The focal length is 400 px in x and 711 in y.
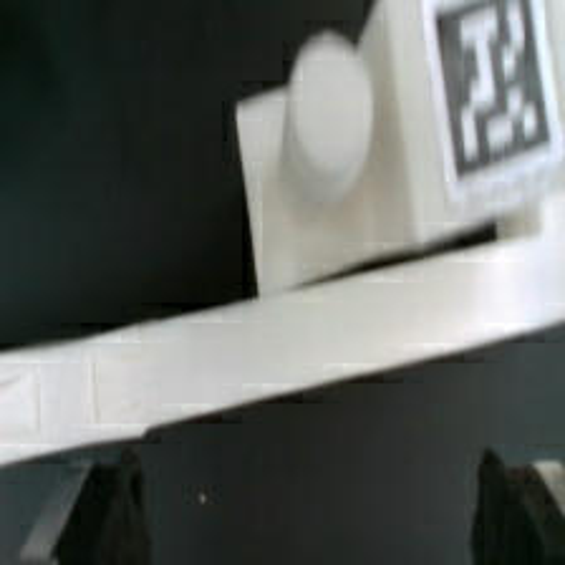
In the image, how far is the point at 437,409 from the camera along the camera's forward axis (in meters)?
0.176

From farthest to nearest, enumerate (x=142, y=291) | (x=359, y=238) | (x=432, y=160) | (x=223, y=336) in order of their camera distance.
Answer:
(x=142, y=291)
(x=223, y=336)
(x=359, y=238)
(x=432, y=160)

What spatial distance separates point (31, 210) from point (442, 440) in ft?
0.604

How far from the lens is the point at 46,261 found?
167 mm

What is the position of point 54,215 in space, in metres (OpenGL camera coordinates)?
(-0.097, 0.015, -0.168)

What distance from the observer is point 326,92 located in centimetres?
6.1

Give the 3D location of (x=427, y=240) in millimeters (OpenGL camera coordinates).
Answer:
(27, 4, -78)

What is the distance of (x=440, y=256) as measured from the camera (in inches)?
6.18

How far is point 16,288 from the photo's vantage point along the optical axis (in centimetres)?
16.6

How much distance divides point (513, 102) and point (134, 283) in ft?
0.468

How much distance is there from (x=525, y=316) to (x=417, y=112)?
3.84 inches

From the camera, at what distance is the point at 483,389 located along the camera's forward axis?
17.7 centimetres

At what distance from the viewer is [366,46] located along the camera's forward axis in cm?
8.8

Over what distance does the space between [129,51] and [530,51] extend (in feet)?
0.494

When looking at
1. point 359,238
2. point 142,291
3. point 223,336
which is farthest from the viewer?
point 142,291

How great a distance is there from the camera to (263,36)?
0.573ft

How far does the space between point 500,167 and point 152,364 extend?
0.365ft

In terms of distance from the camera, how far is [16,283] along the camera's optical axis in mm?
166

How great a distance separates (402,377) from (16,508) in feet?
0.541

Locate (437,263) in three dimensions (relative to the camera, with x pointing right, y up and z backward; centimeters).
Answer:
(5.6, 0.3, -14.8)

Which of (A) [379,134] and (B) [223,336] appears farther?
(B) [223,336]

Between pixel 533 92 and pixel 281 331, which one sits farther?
pixel 281 331
